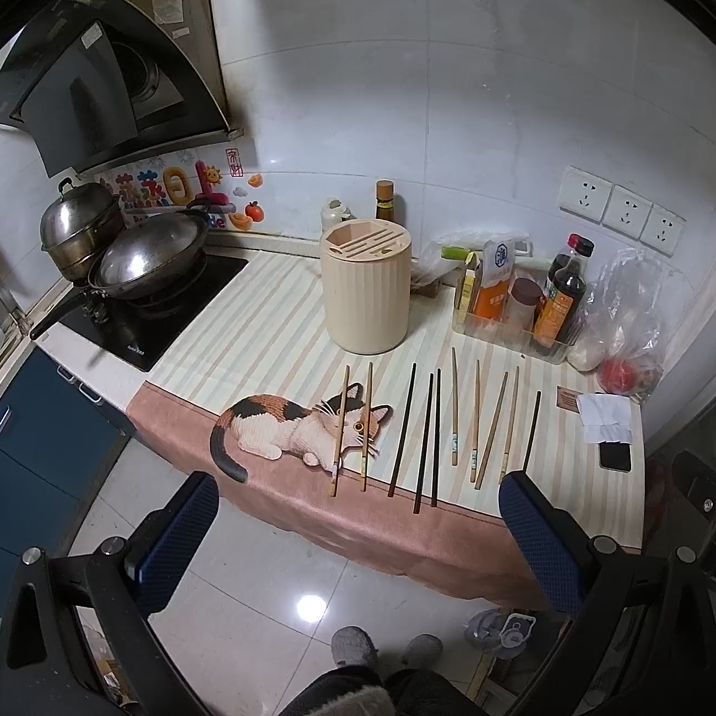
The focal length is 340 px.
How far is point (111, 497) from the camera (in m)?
1.16
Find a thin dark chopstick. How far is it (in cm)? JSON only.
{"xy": [417, 498], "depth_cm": 44.2}
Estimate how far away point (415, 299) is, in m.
0.69
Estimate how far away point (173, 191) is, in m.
0.80
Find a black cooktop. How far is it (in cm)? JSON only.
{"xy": [139, 329], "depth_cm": 68.5}
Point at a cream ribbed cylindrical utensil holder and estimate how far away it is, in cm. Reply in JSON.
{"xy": [365, 254], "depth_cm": 46.3}
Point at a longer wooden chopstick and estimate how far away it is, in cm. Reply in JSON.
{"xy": [341, 416], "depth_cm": 52.9}
